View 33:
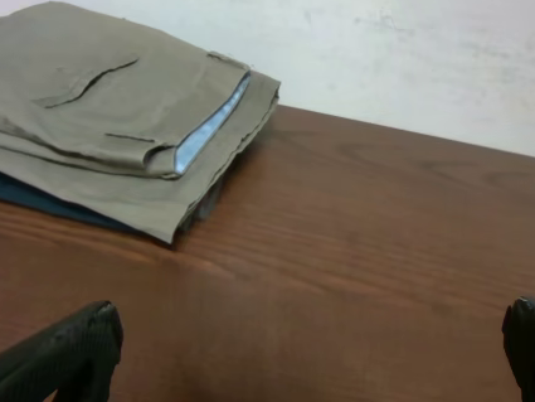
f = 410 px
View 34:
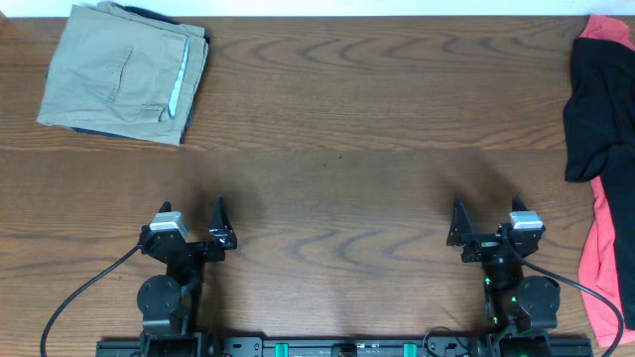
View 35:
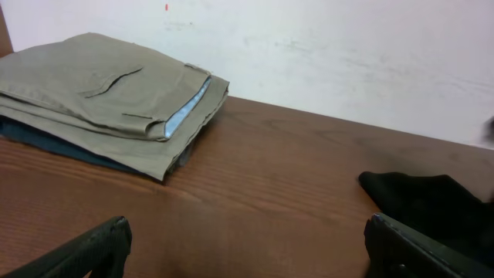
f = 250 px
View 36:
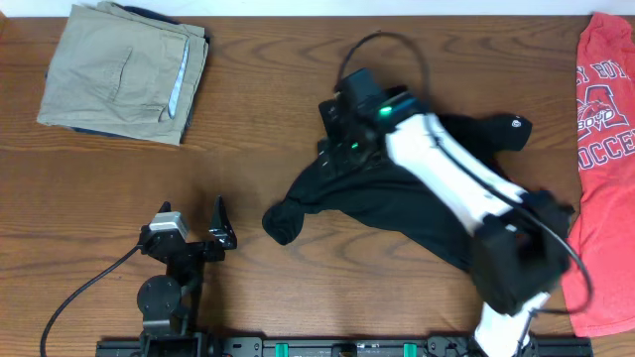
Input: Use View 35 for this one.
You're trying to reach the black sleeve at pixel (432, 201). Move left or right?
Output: Measured against the claw, the black sleeve at pixel (432, 201) lies right.
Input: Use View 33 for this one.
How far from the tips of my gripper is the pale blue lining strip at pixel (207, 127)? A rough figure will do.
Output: The gap from the gripper tips to the pale blue lining strip at pixel (207, 127) is around 0.31 m.
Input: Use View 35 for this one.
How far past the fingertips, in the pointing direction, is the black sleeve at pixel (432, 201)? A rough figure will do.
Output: The forward distance from the fingertips along the gripper's axis to the black sleeve at pixel (432, 201) is 0.25 m.
